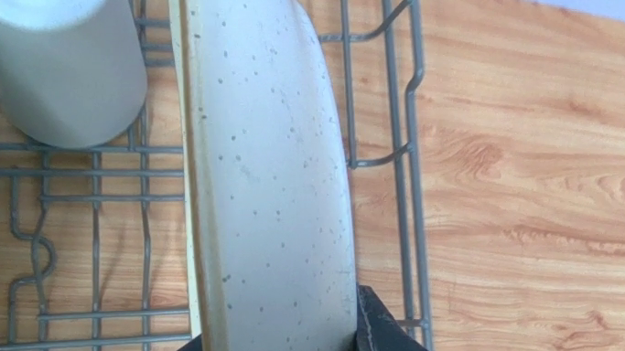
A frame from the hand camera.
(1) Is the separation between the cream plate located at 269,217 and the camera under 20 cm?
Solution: Yes.
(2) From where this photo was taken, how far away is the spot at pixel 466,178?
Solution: 45 cm.
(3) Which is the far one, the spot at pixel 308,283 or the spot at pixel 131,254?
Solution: The spot at pixel 131,254.
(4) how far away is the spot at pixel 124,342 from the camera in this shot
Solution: 34 cm.
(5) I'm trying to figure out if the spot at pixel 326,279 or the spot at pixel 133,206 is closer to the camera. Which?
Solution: The spot at pixel 326,279.
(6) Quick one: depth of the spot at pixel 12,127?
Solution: 35 cm.
